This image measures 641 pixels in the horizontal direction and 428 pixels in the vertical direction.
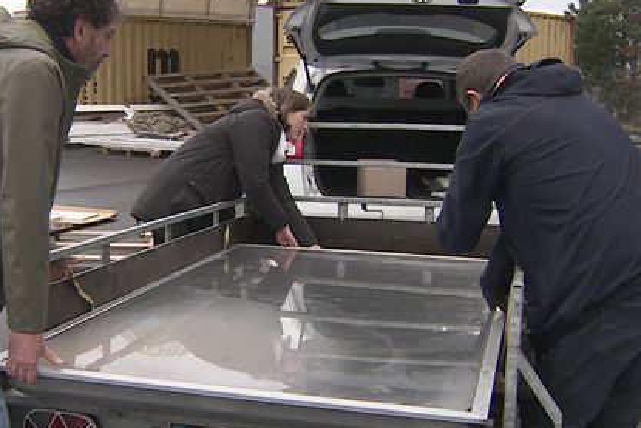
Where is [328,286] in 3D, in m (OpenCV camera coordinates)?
(0.03, 0.33, 4.08)

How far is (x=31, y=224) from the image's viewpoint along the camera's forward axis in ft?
7.94

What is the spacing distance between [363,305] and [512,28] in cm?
277

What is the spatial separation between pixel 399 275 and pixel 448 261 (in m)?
0.49

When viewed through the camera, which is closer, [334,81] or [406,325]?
[406,325]

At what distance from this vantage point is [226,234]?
190 inches

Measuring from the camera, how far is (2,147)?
2.40m

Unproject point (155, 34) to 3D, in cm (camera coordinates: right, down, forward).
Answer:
(-355, -384, 1935)

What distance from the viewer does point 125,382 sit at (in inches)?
99.8

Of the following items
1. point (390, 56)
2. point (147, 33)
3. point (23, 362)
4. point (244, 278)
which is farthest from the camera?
point (147, 33)

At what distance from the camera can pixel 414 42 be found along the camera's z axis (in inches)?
241

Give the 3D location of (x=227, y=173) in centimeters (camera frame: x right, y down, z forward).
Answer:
(-49, -21, 480)

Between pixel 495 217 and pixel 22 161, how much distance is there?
3.45 meters

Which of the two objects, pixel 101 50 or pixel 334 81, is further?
pixel 334 81

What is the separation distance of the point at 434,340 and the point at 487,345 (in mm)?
196

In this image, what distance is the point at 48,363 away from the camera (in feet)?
8.78

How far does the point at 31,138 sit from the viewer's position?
2392mm

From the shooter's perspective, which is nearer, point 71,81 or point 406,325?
point 71,81

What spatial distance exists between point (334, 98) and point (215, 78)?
12.9m

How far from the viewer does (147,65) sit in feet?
62.6

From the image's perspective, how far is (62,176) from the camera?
1415 cm

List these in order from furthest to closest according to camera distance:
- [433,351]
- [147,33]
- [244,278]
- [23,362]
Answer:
[147,33] > [244,278] > [433,351] > [23,362]

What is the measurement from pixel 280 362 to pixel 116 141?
14.8 metres
